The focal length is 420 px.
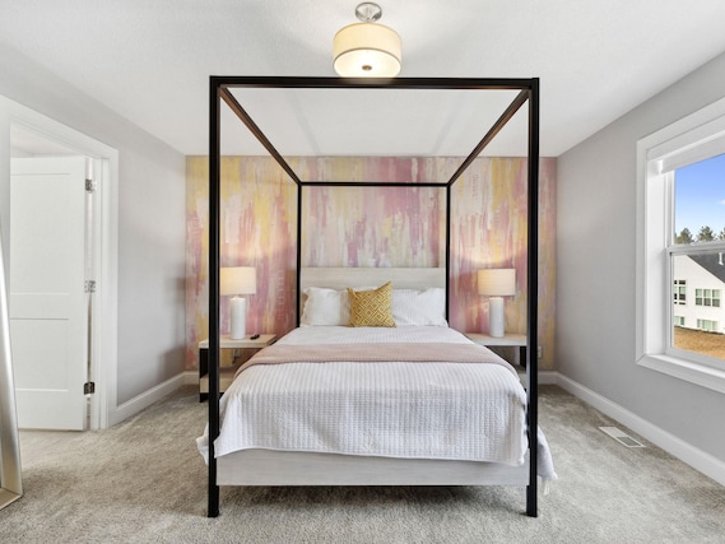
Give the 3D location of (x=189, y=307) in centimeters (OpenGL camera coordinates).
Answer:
(-174, -36, -427)

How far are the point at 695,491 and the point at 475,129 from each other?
2.74m

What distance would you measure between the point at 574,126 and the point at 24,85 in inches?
145

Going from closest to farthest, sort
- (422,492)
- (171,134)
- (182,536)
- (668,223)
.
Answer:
1. (182,536)
2. (422,492)
3. (668,223)
4. (171,134)

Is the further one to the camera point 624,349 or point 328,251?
point 328,251

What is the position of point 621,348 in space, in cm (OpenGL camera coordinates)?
(197, -58, -309)

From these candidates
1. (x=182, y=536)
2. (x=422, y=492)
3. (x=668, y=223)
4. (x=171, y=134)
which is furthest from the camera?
(x=171, y=134)

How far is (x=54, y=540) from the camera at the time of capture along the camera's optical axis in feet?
5.85

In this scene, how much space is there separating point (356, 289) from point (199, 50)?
231cm

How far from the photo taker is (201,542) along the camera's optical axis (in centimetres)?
175

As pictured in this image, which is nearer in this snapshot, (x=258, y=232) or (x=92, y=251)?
(x=92, y=251)

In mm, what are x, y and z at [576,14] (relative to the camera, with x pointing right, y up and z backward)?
(987, 1186, -1882)

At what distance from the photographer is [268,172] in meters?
4.26

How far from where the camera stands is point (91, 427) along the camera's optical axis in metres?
3.07

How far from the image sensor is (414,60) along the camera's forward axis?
7.61 feet

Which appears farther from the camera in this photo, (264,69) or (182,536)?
(264,69)

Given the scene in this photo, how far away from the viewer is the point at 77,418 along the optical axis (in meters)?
3.04

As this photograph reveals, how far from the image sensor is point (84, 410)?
3.04 m

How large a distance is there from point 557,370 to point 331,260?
2.53 metres

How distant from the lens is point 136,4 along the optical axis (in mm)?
1894

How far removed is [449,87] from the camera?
1.85 metres

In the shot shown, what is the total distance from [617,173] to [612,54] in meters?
1.21

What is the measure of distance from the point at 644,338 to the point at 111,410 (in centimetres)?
387
